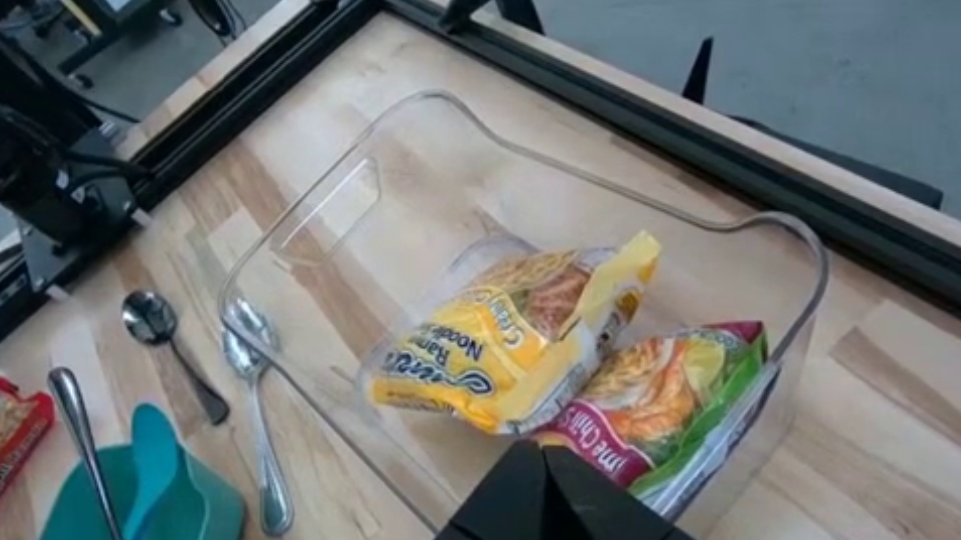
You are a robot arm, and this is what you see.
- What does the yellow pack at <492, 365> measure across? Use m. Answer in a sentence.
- A grasp on the yellow pack at <492, 365> requires a jaw opening of about 0.113 m.
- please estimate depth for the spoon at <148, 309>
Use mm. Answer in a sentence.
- The estimated depth of the spoon at <148, 309> from the camera is 528 mm.
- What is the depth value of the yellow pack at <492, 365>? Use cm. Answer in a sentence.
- From the lens, the yellow pack at <492, 365> is about 28.0 cm away.
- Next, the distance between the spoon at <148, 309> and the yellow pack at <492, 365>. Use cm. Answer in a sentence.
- As the crow flies, the spoon at <148, 309> to the yellow pack at <492, 365> is 37.3 cm.
